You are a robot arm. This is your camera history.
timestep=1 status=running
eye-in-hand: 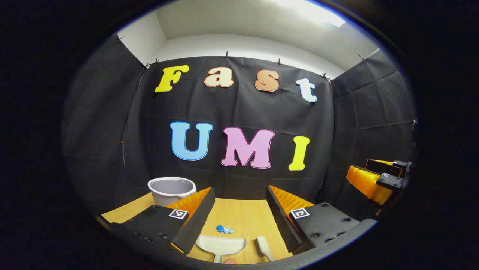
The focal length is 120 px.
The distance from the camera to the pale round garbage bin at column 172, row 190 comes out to 0.487 meters.
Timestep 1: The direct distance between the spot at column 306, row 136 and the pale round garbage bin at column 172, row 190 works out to 0.936 meters.
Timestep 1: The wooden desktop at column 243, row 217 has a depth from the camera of 0.522 meters.
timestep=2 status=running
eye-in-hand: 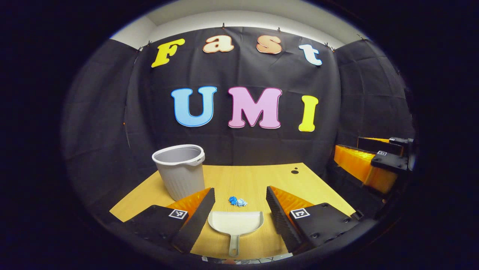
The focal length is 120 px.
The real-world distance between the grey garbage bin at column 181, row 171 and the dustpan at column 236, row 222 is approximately 0.284 meters.
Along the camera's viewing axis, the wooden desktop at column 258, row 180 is 0.620 meters out.
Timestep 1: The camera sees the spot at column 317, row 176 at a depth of 0.758 meters.
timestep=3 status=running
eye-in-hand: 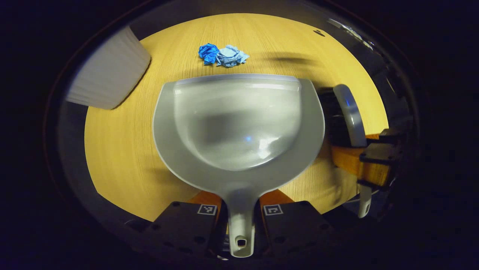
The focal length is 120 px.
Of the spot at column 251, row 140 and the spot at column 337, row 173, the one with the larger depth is the spot at column 337, row 173.
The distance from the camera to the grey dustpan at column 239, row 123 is 0.159 meters.
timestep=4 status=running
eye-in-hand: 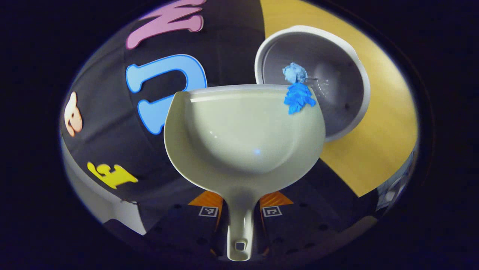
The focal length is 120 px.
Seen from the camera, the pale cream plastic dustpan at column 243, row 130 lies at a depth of 0.143 meters.
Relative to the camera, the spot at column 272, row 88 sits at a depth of 0.135 meters.
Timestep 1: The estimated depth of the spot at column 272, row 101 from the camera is 0.781 meters.
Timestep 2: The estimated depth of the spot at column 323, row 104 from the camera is 0.683 meters.
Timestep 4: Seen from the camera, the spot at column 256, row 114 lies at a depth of 0.141 meters.
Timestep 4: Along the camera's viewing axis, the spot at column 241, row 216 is 0.088 meters out.
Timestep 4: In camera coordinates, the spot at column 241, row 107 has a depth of 0.141 meters.
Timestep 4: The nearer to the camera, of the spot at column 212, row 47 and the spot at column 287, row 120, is the spot at column 287, row 120.
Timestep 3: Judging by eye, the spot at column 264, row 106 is 0.157 meters from the camera.
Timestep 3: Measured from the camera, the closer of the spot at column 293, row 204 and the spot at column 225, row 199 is the spot at column 293, row 204.
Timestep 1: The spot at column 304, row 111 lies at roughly 0.787 meters from the camera.
